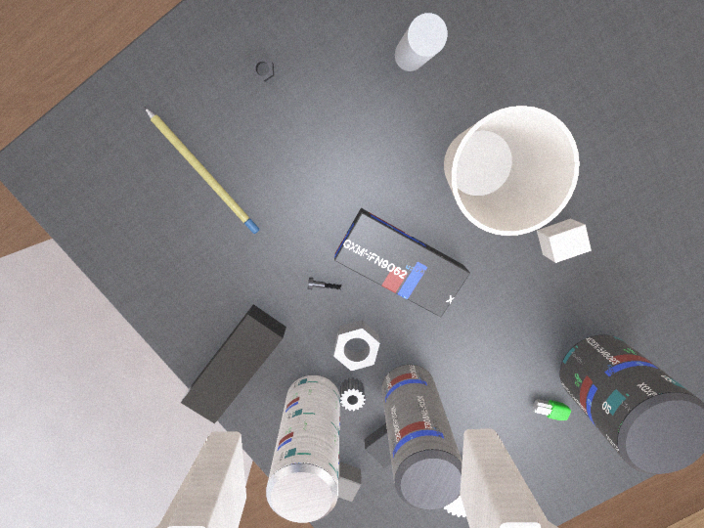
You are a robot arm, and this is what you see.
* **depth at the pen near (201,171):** 39.7 cm
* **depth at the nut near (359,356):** 44.5 cm
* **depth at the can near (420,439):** 34.6 cm
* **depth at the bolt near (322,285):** 42.6 cm
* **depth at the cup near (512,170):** 40.0 cm
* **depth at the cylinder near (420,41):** 30.1 cm
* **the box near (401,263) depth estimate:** 40.3 cm
